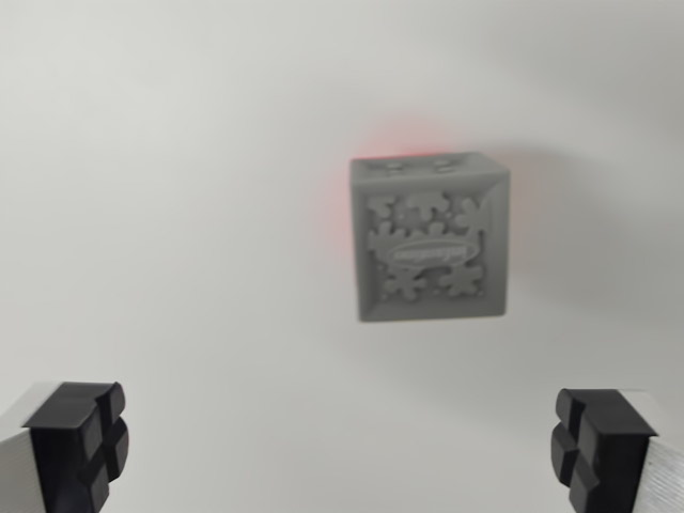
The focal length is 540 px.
**Question:** For this image, determine the depth of pixel (414, 450). Tell me briefly.
**Answer:** The depth of pixel (414, 450) is 34.3 centimetres.

**Question:** From the camera, how far is pixel (544, 472)? Tell me briefly.
**Answer:** Pixel (544, 472) lies at roughly 34.6 centimetres from the camera.

**Question:** Identify the one closer to the camera: pixel (571, 30) or pixel (188, 350). Tell me briefly.
**Answer:** Of pixel (571, 30) and pixel (188, 350), the lower depth value goes to pixel (571, 30).

**Question:** Checking: how far is pixel (184, 106) from my camera right now? Tell me briefly.
**Answer:** The distance between the lens and pixel (184, 106) is 28.3 centimetres.

**Question:** Depth of pixel (170, 340) from the viewer? Tell me briefly.
**Answer:** Pixel (170, 340) is at a depth of 32.1 centimetres.

**Question:** Please tell me the depth of pixel (329, 400) as seen from the camera. Tell me briefly.
**Answer:** Seen from the camera, pixel (329, 400) lies at a depth of 33.2 centimetres.

**Question:** For the log: distance between pixel (329, 400) and pixel (571, 30)? Tell me briefly.
**Answer:** Pixel (329, 400) and pixel (571, 30) are 24.3 centimetres apart.

